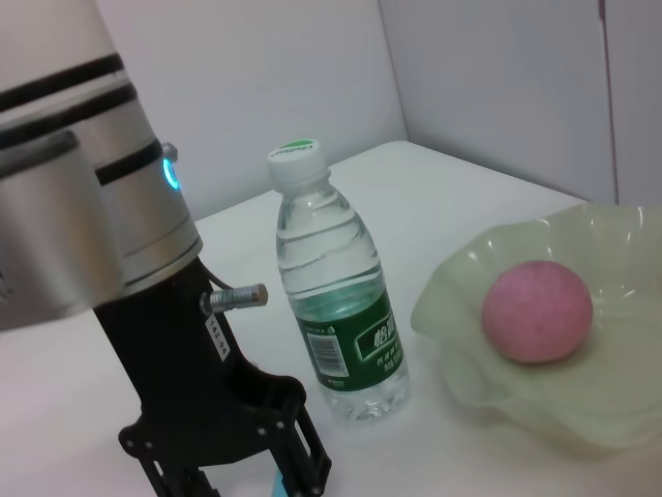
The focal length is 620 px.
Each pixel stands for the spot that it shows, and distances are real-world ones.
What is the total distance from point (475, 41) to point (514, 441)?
0.444 metres

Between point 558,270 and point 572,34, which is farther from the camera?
point 572,34

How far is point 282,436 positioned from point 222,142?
1.909ft

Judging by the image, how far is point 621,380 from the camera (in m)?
0.378

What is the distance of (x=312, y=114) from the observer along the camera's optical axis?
0.847m

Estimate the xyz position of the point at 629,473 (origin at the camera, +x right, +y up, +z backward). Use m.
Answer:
(0.149, -0.114, -0.323)

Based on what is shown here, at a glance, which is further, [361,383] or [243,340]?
[243,340]

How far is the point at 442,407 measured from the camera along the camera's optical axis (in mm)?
399

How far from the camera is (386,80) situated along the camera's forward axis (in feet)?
2.862

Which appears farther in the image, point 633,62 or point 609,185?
point 609,185

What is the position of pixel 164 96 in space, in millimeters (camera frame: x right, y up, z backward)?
(-209, 185, -762)

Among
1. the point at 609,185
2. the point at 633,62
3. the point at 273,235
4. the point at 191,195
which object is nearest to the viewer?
the point at 633,62

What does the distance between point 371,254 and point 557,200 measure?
29.9cm

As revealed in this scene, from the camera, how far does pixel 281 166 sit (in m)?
0.334

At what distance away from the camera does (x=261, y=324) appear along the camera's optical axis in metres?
0.540

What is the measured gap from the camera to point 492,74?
0.653m

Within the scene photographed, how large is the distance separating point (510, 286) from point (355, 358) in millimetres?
108

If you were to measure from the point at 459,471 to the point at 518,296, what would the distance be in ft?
0.362

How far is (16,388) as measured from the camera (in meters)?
0.553

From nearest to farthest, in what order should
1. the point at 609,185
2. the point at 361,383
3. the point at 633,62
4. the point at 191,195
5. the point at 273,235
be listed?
1. the point at 361,383
2. the point at 633,62
3. the point at 609,185
4. the point at 273,235
5. the point at 191,195

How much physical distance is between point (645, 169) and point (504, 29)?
0.197m

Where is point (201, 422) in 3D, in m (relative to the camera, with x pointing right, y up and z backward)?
(-0.062, -0.079, -0.287)

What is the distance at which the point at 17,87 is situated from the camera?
0.201m
